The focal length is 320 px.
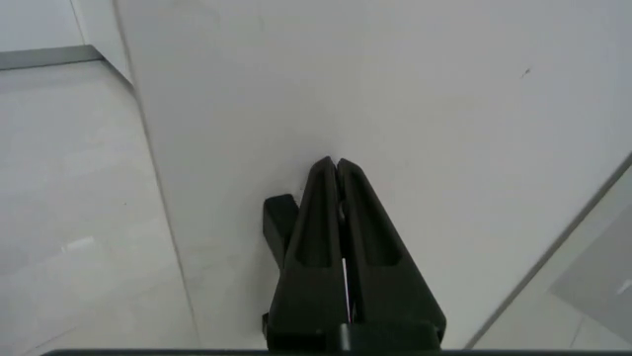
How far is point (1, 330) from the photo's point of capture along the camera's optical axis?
27.71 inches

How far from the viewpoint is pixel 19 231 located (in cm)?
91.2

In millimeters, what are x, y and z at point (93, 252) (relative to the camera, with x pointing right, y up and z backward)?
(-615, -202, -877)

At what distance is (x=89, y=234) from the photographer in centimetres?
92.3

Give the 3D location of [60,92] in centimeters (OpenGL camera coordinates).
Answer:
(-126.0, 42.7, -156.3)

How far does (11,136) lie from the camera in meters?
1.254

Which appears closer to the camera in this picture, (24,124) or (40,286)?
(40,286)

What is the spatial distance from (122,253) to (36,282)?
19.5 centimetres

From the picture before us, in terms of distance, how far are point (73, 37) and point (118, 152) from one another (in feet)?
3.300

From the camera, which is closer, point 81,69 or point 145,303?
point 145,303

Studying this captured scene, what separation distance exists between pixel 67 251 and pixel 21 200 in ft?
1.031

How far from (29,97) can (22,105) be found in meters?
0.089

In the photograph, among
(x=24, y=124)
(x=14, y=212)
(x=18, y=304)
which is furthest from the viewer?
(x=24, y=124)

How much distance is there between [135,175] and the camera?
114.1 cm

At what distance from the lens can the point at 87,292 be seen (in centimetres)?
78.7

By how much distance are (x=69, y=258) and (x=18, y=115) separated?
956 millimetres

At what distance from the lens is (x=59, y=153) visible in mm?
1198

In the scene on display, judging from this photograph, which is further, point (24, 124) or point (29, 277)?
point (24, 124)

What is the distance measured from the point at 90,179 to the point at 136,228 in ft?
1.065

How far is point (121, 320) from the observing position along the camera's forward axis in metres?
0.740

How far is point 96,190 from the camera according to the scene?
1068 mm

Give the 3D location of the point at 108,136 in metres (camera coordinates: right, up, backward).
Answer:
(-0.855, 0.173, -1.308)

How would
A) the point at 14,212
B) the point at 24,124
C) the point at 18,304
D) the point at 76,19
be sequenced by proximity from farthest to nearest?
the point at 76,19, the point at 24,124, the point at 14,212, the point at 18,304
